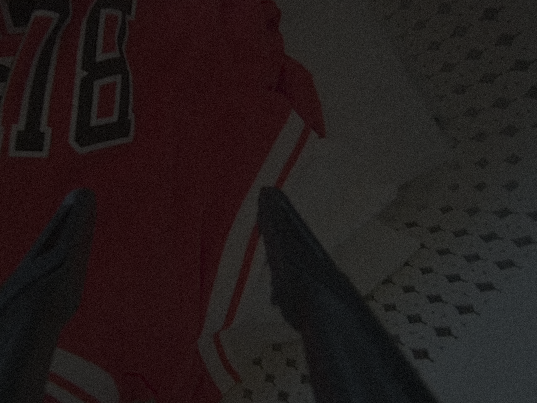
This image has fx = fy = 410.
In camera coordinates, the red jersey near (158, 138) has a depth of 0.150 m.
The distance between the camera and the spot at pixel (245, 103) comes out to 0.172 m.
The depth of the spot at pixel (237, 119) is 0.168 m.
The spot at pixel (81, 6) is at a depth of 0.137 m.
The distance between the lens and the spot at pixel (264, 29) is 0.184 m.
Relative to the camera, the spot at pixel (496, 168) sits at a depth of 0.212 m.
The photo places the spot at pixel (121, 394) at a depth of 0.179 m.
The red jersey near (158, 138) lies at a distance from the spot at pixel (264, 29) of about 0.077 m.
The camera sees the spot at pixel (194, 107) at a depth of 0.159 m.
